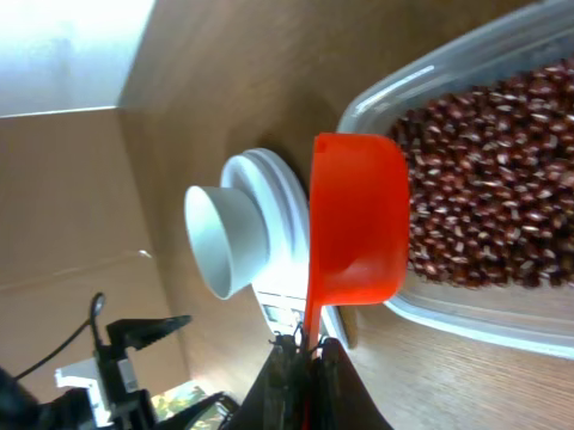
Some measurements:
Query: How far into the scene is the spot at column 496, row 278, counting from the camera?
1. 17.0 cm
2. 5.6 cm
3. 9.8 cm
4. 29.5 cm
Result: 1
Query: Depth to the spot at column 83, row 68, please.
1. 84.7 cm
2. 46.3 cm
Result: 1
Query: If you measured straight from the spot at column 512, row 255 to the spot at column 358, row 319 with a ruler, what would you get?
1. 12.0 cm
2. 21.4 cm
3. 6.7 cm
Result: 2
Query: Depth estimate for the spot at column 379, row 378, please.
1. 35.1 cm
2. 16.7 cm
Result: 1
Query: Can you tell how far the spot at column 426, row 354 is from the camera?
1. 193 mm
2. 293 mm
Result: 2
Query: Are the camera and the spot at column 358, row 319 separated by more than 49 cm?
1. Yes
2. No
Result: 2
